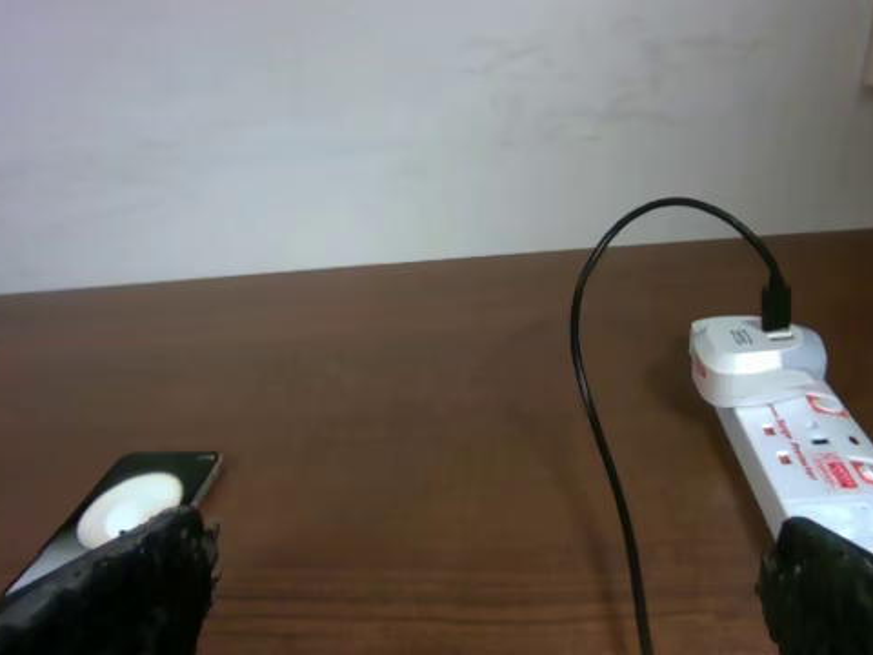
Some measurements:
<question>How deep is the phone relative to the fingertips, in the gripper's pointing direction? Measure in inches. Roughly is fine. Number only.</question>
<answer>8</answer>
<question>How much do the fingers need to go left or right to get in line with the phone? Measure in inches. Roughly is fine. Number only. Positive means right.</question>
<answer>-8</answer>
